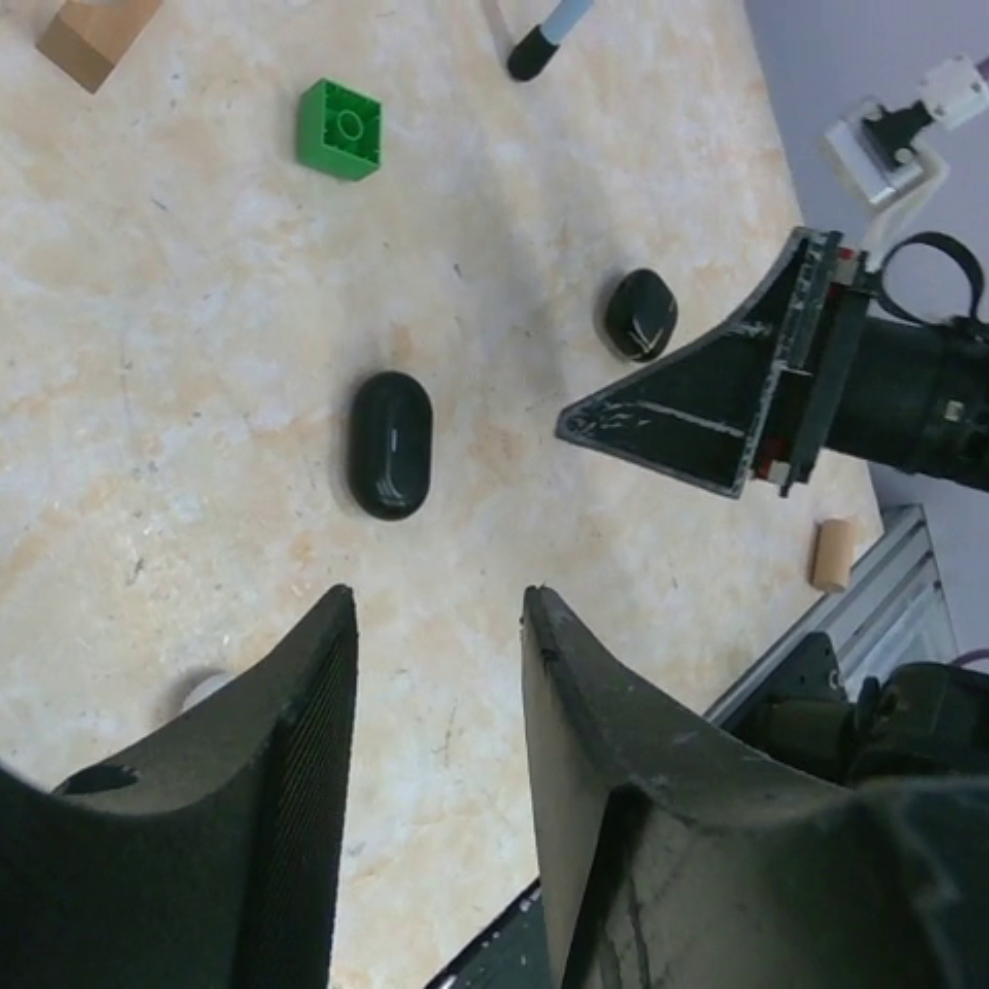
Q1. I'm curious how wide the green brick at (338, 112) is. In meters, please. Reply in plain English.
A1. The green brick at (338, 112) measures 0.038 metres across.

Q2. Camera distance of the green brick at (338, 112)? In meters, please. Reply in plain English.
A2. The range from the camera to the green brick at (338, 112) is 0.396 metres.

